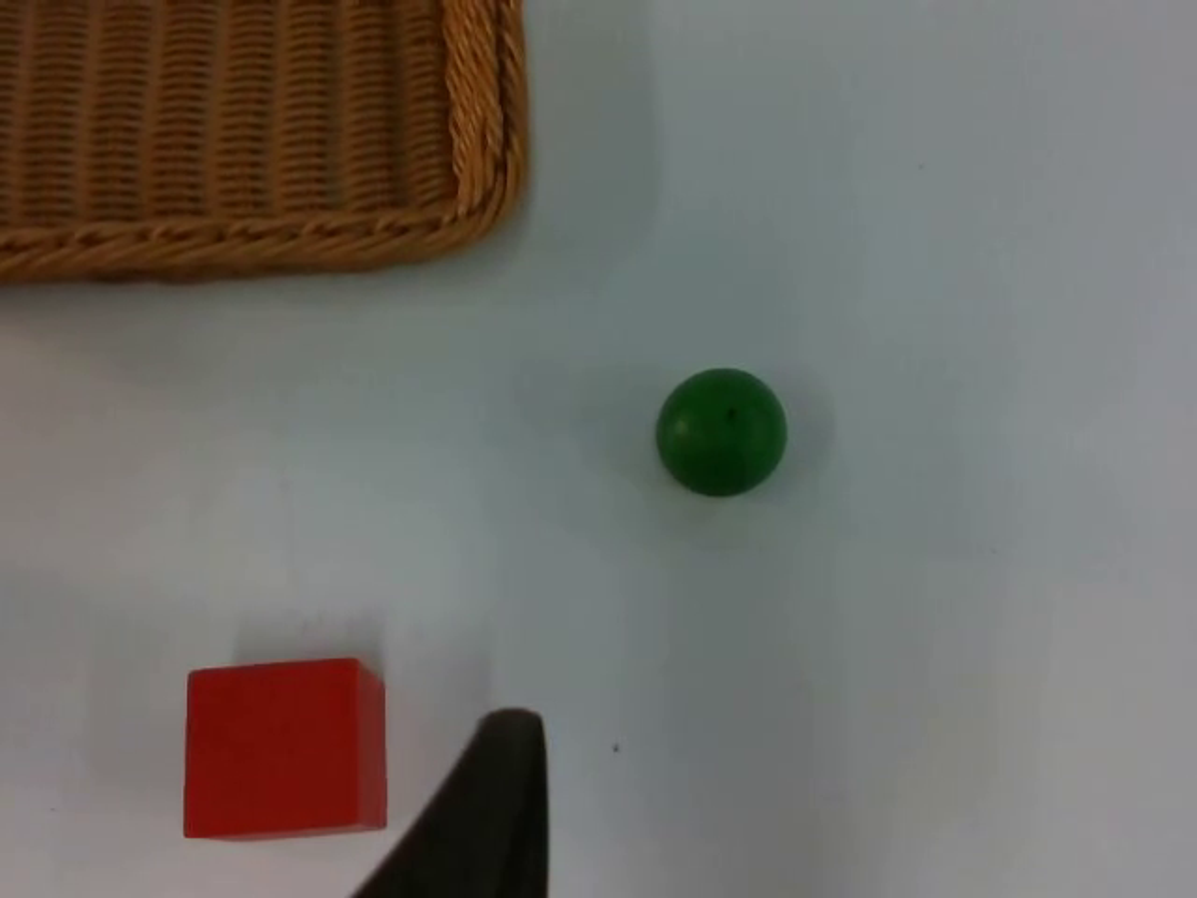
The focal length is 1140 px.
Moving the red cube at (285,738) over to the green ball requires a horizontal shift in the frame to the right.
The horizontal direction the green ball must move in the image to reach the basket at (189,139) is left.
Toward the red cube at (285,738), the green ball must move in the image in this vertical direction: down.
Considering only the image's vertical axis, the way the basket at (189,139) lies from the green ball is up.
